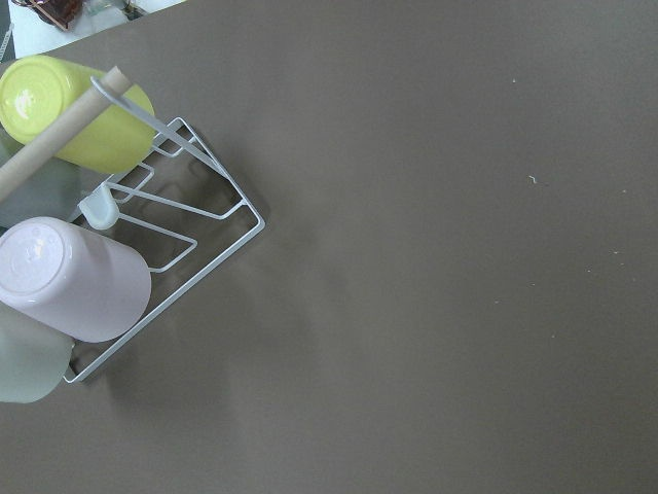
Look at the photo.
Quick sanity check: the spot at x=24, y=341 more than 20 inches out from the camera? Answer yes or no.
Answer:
no
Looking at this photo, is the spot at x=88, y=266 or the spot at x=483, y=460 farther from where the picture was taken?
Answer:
That's the spot at x=483, y=460.
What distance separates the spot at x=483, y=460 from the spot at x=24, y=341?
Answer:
Around 13.5 inches, point to point.
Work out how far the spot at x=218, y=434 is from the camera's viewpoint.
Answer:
Around 16.2 inches.
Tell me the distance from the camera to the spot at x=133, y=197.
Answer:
Roughly 17.7 inches.
